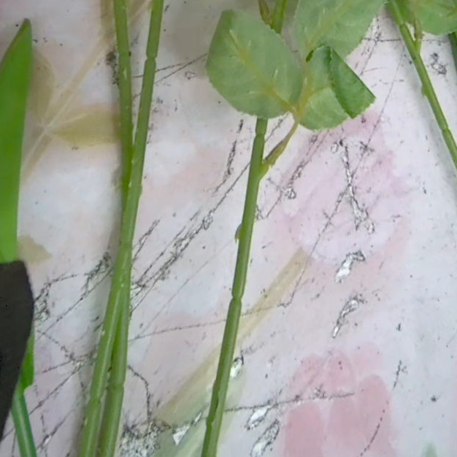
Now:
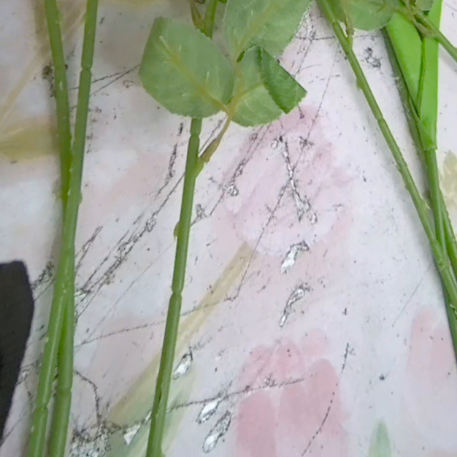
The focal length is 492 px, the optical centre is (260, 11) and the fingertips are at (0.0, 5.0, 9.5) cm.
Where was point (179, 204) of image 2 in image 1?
[240, 204]
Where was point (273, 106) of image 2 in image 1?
[339, 110]
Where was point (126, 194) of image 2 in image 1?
[184, 189]
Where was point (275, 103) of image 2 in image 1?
[341, 107]
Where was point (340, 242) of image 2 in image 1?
[397, 255]
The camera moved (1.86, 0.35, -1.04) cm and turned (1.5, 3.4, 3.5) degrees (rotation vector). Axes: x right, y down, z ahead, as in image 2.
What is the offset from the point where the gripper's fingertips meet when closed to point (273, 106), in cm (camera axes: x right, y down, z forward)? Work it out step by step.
In image 1: (339, 110)
Lens distortion: small
With the camera's turn undone = (339, 110) rotated by (-1.5, -3.4, -3.5) degrees = (316, 118)
Disparity in x = 316 - 273 = 43 px
Pixels from centre = 316 - 260 = 56 px
Depth = (focal length * move right - pixels from centre * move ahead) / disparity = (492 * 1.86 - 56 * (-1.04)) / 43 = (915.12 - (-58.24)) / 43 = 973.36 / 43 = 22.6 cm
Right of the camera: about 0.6 cm
Down from the camera: about 4.1 cm
From the fingertips = (right, down, depth) - fingertips = (0.6, 4.1, 22.6) - (0.0, 5.0, 9.5) = (0.6, -0.9, 13.1) cm
Would closing now pinch that exact spot? no
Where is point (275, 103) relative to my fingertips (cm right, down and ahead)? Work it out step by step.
In image 1: (341, 107)
Lens distortion: small
With the camera's turn undone = (341, 107) rotated by (-1.5, -3.4, -3.5) degrees = (318, 115)
Disparity in x = 318 - 275 = 43 px
Pixels from centre = 318 - 260 = 58 px
Depth = (focal length * move right - pixels from centre * move ahead) / disparity = (492 * 1.86 - 58 * (-1.04)) / 43 = (915.12 - (-60.32)) / 43 = 975.44 / 43 = 22.7 cm
Right of the camera: about 0.7 cm
Down from the camera: about 4.0 cm
From the fingertips = (right, down, depth) - fingertips = (0.7, 4.0, 22.7) - (0.0, 5.0, 9.5) = (0.7, -1.0, 13.2) cm
Would closing now pinch that exact spot? no
